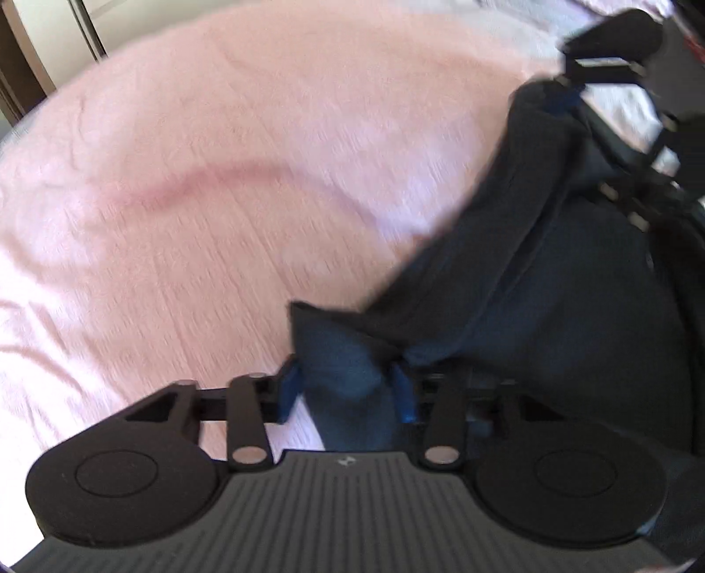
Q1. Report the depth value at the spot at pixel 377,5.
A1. 0.466 m

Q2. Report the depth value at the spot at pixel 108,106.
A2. 0.355 m

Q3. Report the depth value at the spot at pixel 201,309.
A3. 0.174 m

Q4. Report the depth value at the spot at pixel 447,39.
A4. 0.347 m

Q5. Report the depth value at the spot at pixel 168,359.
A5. 0.160 m

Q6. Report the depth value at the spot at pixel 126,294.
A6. 0.182 m

